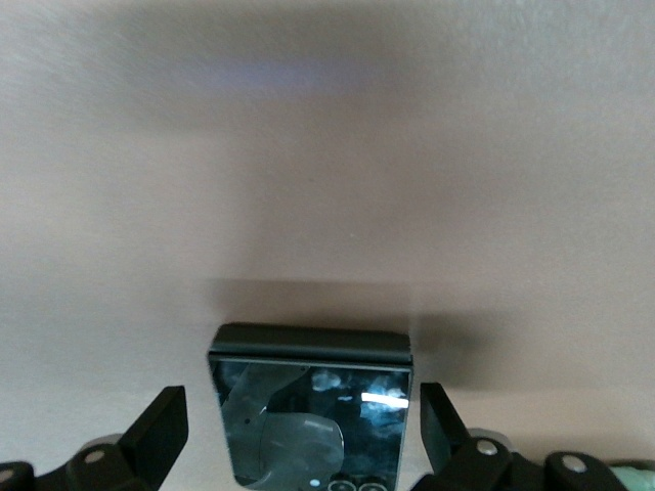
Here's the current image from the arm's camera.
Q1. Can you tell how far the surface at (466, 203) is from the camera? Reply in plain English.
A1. It's roughly 121 mm from the lens.

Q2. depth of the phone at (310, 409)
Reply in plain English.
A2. I'd say 145 mm.

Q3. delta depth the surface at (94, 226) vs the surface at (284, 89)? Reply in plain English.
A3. It's 25 mm deeper.

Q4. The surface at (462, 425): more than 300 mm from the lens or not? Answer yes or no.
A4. no

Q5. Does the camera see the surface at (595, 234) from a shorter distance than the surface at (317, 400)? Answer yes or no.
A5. yes

